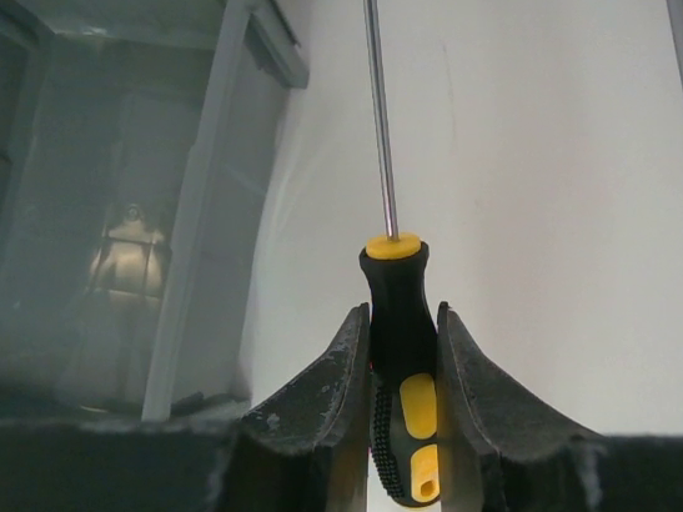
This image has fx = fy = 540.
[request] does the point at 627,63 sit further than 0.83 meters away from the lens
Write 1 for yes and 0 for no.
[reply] 0
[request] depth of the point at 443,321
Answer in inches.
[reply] 5 inches.
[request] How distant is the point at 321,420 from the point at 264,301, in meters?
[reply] 0.46 meters.
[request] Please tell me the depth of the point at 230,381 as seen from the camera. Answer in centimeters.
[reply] 50 centimeters.
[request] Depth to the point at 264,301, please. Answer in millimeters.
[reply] 526 millimeters.
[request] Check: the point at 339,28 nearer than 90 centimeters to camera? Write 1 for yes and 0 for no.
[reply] 1
